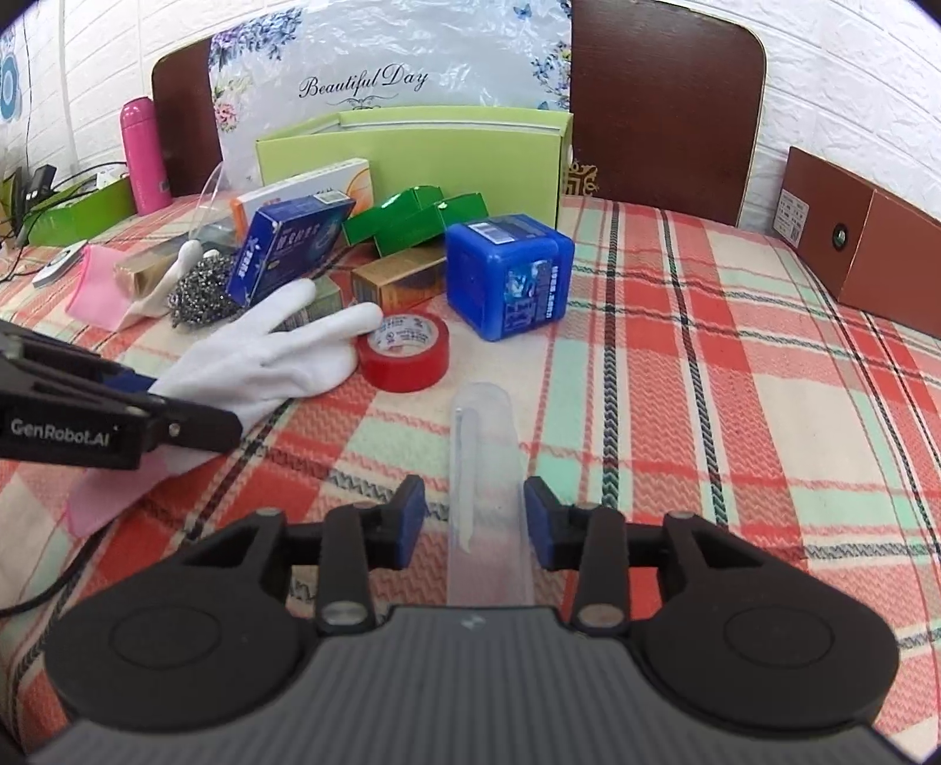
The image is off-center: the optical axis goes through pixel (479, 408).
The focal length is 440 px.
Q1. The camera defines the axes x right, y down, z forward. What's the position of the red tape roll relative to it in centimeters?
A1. (-3.1, -1.4, 20.8)

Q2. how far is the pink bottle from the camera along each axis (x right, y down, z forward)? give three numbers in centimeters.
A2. (-49.7, -36.5, 45.8)

